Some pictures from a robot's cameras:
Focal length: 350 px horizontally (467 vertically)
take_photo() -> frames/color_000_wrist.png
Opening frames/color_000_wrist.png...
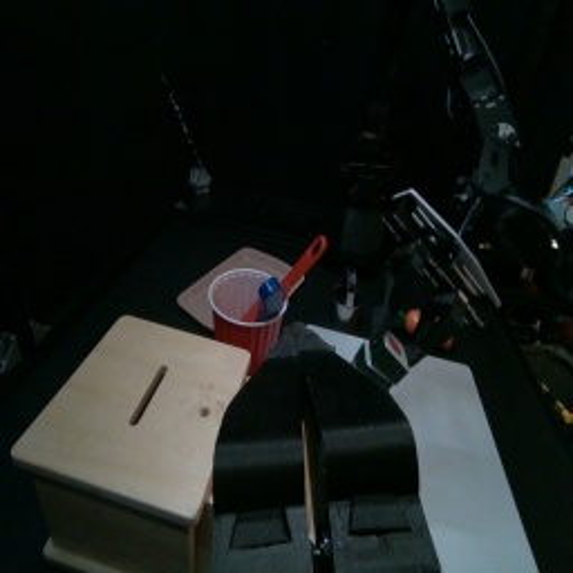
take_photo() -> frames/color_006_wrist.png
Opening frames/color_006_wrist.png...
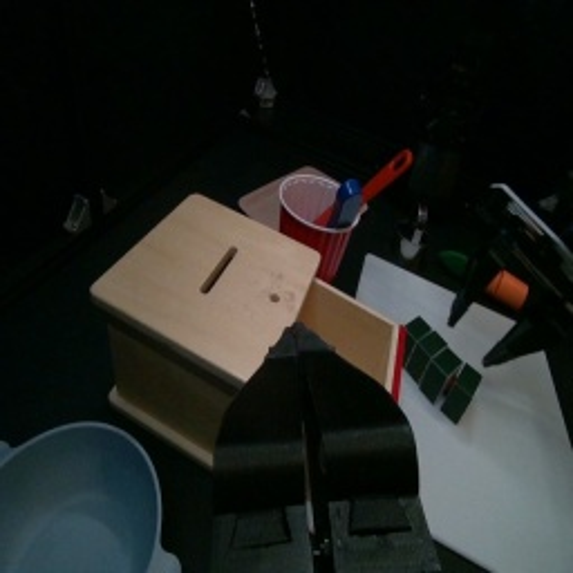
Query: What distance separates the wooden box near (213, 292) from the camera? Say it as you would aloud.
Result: Ten inches.
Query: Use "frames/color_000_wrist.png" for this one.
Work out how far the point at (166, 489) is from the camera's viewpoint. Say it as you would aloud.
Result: Nine inches.
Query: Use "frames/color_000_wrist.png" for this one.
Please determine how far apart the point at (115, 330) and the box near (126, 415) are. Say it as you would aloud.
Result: Three inches.
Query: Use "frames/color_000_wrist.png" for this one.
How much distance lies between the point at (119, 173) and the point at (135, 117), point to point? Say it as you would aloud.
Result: Three inches.
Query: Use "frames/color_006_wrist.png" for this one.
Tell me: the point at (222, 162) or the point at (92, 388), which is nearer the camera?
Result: The point at (92, 388).
